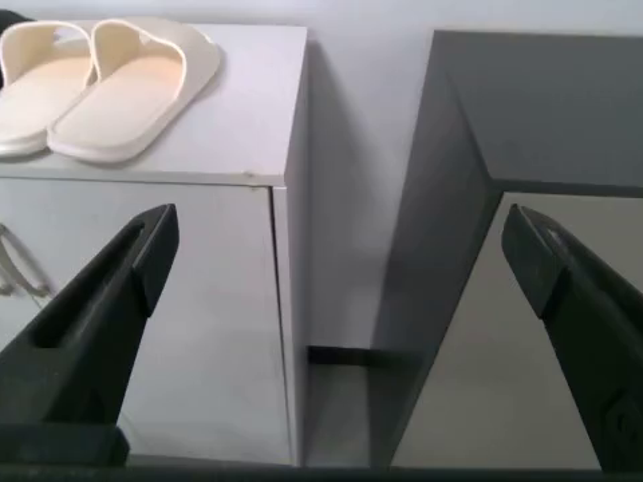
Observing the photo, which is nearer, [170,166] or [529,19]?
[170,166]

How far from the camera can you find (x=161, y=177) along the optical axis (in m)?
0.376

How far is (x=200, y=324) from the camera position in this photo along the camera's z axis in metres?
0.572

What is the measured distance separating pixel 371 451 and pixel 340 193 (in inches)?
23.49

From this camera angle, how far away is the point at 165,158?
378 mm

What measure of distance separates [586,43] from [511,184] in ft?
0.980

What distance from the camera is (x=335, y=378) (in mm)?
1096

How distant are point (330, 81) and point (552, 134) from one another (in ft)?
1.051

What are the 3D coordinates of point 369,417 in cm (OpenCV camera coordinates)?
(11.3, 42.0, 103.9)

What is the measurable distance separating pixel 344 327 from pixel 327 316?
61 mm

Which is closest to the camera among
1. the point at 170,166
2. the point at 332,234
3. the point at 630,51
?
the point at 170,166

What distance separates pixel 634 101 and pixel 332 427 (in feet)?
2.861

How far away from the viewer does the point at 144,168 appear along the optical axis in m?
0.372

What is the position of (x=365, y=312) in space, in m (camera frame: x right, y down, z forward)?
(0.104, 0.172, 1.050)

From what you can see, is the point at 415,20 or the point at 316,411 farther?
the point at 316,411

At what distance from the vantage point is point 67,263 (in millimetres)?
484

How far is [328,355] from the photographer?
109.8cm

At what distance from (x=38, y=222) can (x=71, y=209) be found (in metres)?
0.050

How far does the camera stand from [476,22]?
1.857 ft

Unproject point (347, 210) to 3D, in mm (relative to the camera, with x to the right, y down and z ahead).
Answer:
(48, -56, 816)

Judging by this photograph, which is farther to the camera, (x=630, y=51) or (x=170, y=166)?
(x=630, y=51)

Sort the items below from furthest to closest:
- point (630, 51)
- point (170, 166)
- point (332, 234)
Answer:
point (332, 234)
point (630, 51)
point (170, 166)

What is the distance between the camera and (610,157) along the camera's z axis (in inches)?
15.60
